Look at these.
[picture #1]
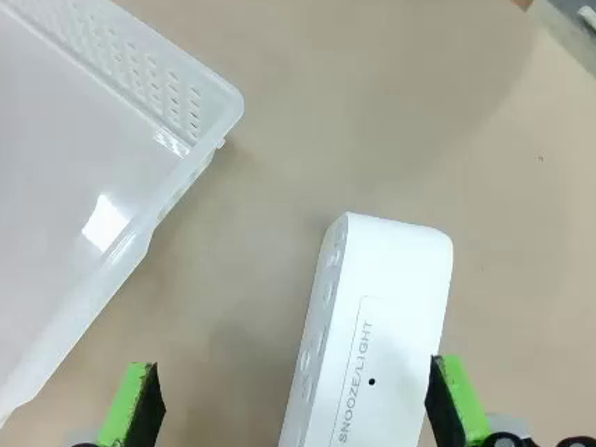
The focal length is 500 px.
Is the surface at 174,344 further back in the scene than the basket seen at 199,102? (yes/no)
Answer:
Yes.
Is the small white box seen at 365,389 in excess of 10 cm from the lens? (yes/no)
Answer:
Yes.
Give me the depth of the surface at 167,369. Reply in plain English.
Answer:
Relative to the camera, the surface at 167,369 sits at a depth of 24.3 cm.
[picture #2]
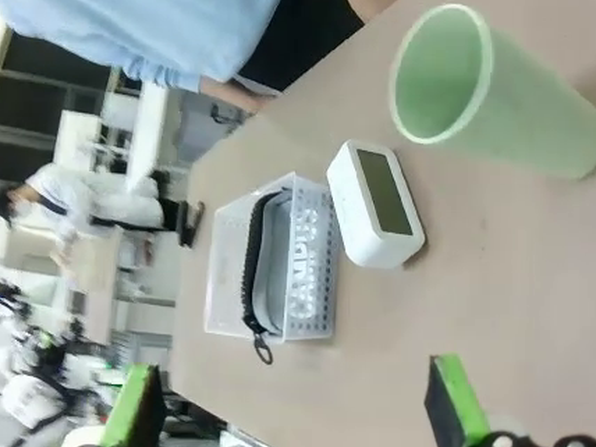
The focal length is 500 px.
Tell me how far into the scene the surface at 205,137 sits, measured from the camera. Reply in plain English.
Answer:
From the lens, the surface at 205,137 is about 358.8 cm away.
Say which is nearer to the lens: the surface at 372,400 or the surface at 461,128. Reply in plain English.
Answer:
Of the surface at 461,128 and the surface at 372,400, the one nearer the lens is the surface at 461,128.
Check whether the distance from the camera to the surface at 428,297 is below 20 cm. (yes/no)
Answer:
No.
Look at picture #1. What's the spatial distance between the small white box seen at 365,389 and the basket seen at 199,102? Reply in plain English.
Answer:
The small white box seen at 365,389 and the basket seen at 199,102 are 13.8 cm apart.
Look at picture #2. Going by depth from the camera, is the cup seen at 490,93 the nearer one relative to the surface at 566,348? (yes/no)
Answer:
Yes.
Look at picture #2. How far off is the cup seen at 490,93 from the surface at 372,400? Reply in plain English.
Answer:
A straight line from the surface at 372,400 to the cup seen at 490,93 would be 38.8 cm long.
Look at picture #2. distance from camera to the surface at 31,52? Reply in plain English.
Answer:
From the lens, the surface at 31,52 is about 576.1 cm away.
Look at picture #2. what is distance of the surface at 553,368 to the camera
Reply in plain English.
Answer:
The range from the camera to the surface at 553,368 is 34.8 cm.
